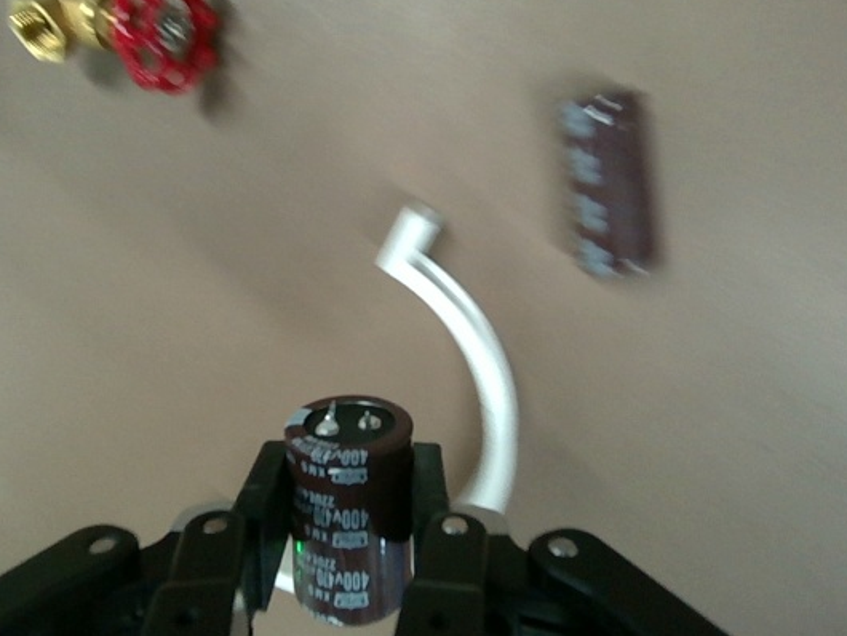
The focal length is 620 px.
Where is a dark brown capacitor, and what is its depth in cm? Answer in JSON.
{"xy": [604, 123], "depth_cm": 21.0}
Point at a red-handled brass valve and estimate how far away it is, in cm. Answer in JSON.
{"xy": [157, 19], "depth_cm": 22.6}
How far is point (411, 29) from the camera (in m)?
0.244
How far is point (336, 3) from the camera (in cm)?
24.9
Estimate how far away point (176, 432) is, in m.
0.303
